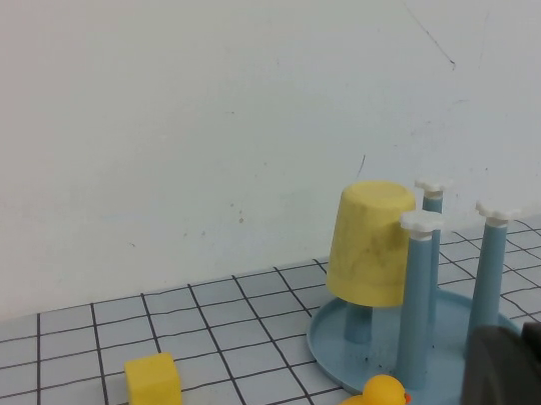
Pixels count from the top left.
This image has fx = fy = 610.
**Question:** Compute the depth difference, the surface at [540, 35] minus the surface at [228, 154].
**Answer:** approx. 88 millimetres

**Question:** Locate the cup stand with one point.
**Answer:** [334, 346]

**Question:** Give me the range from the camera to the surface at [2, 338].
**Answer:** approx. 522 millimetres

